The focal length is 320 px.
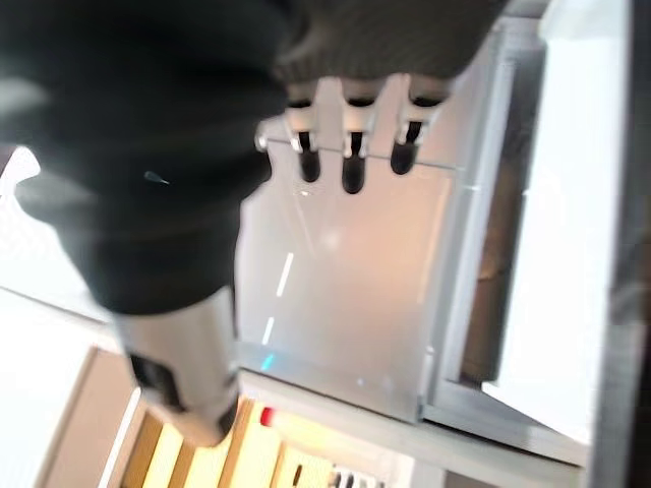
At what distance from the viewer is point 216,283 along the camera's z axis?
6.8 cm

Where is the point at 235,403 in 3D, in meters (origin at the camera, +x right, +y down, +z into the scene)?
(-0.022, 0.041, 0.092)

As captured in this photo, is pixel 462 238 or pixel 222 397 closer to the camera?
pixel 222 397

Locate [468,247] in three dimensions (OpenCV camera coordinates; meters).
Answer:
(0.269, -0.021, 0.551)

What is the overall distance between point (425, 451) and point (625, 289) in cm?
33.2

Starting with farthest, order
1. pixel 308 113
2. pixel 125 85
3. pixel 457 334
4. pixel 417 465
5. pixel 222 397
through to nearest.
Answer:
1. pixel 457 334
2. pixel 417 465
3. pixel 308 113
4. pixel 222 397
5. pixel 125 85

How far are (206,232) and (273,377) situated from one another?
0.47 m

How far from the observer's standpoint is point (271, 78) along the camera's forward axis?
0.06 meters

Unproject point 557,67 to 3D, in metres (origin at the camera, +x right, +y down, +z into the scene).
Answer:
(0.407, -0.318, 0.527)

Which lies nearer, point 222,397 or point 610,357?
point 222,397

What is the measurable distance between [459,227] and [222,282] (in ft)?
1.80

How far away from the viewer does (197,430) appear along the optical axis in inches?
3.38

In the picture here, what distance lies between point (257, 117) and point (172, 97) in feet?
0.06

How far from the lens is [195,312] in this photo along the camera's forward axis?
6.6cm

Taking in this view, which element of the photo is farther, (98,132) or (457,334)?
(457,334)

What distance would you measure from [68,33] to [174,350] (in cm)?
5.6

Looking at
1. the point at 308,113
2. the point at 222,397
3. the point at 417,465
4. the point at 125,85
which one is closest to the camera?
the point at 125,85

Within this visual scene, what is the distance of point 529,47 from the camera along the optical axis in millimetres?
583

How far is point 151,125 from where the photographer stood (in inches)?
1.93

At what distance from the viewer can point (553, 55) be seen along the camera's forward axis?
1.776 ft

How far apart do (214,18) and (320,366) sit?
19.18 inches

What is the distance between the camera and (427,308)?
509 millimetres

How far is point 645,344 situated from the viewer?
164mm
